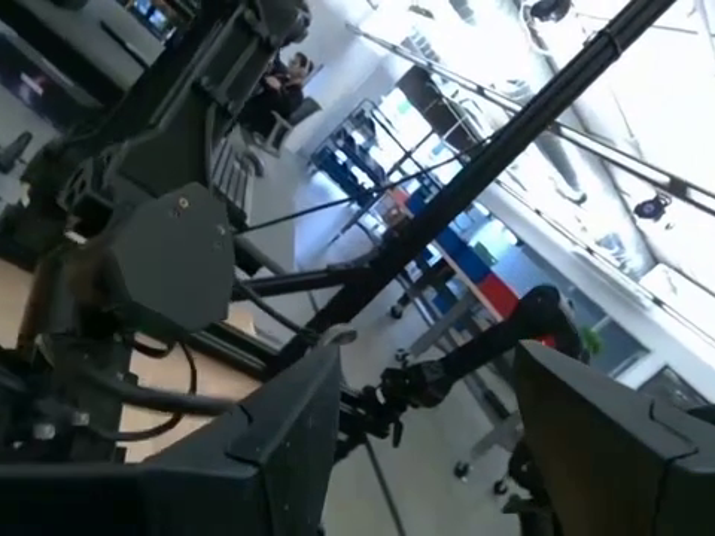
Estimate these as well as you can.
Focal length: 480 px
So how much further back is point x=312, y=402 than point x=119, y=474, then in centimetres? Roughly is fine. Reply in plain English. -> Behind point x=119, y=474, at a greater camera distance, sits point x=312, y=402, by 4 centimetres.
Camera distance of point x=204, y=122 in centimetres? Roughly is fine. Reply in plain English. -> Point x=204, y=122 has a depth from the camera of 34 centimetres.
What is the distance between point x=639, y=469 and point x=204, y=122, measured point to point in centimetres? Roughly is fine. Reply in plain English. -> Going straight from point x=639, y=469 to point x=204, y=122 covers 34 centimetres.
